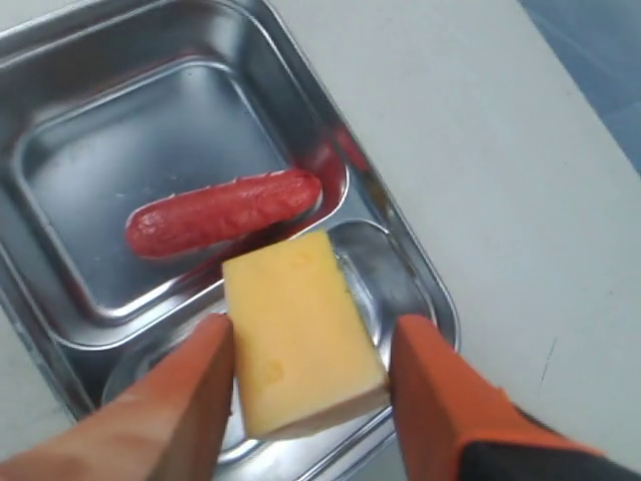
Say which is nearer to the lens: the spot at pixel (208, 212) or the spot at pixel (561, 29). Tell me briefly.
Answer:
Should be the spot at pixel (208, 212).
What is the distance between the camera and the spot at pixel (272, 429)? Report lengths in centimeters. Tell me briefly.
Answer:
Somewhere near 10.4 cm.
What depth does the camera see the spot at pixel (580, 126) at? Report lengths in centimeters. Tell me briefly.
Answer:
Approximately 33.3 cm.
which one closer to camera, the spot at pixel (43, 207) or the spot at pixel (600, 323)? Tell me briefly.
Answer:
The spot at pixel (43, 207).
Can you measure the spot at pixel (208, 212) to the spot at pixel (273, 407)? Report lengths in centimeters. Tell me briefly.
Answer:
Around 14.4 cm.
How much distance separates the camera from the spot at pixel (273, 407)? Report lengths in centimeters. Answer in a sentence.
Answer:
The depth is 10.6 cm.
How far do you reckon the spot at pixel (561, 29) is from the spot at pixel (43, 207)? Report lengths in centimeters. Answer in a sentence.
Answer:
It comes to 35.8 cm.
